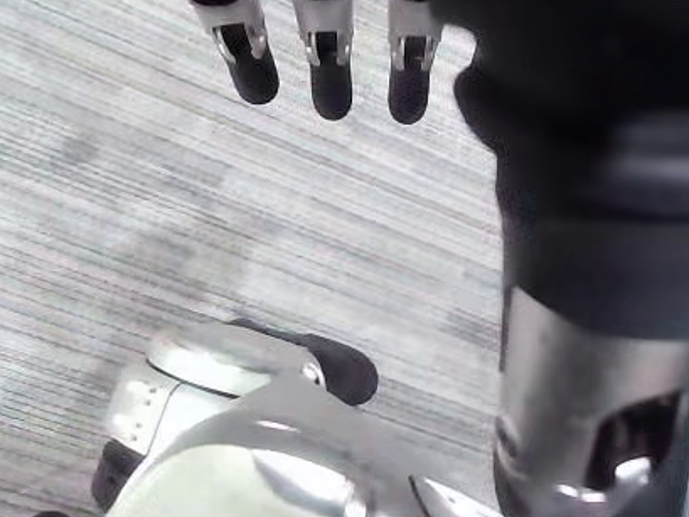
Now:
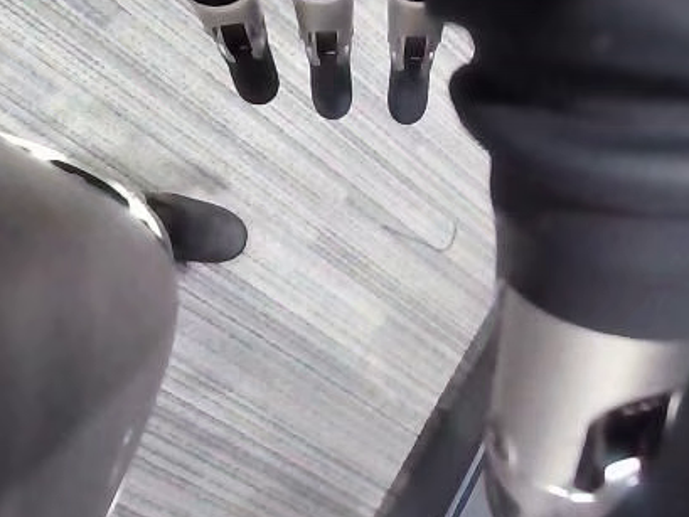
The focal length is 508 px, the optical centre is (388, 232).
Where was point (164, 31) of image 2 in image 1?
[266, 172]
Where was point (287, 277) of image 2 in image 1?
[430, 366]
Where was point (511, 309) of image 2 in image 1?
on the gripper
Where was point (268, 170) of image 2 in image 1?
[387, 269]
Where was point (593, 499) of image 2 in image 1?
on the gripper
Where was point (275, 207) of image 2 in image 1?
[402, 302]
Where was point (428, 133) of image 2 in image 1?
hidden
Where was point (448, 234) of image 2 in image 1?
hidden
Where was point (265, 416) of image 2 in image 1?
hidden
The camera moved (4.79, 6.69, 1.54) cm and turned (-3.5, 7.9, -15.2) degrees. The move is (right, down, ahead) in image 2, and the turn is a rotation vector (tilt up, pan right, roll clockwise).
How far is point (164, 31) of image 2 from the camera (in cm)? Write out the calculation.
Match in image 1: (266, 172)
Lens distortion: small
Without the rotation = (266, 172) rotated by (3.5, -7.9, 15.2) degrees = (214, 96)
Shift in y = 96 - 31 = 65 px
Pixels from centre = 96 - 232 = -136 px
Depth = (focal length * move down - pixels from centre * move ahead) / shift = (508 * 6.69 - (-136) * 1.54) / 65 = (3398.52 - (-209.44)) / 65 = 3607.96 / 65 = 55.5 cm
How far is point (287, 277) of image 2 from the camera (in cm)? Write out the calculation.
Match in image 1: (430, 366)
Lens distortion: small
Without the rotation = (430, 366) rotated by (3.5, -7.9, 15.2) degrees = (328, 331)
Shift in y = 331 - 277 = 54 px
Pixels from centre = 331 - 232 = 99 px
Depth = (focal length * move down - pixels from centre * move ahead) / shift = (508 * 6.69 - 99 * 1.54) / 54 = (3398.52 - 152.46) / 54 = 3246.06 / 54 = 60.1 cm
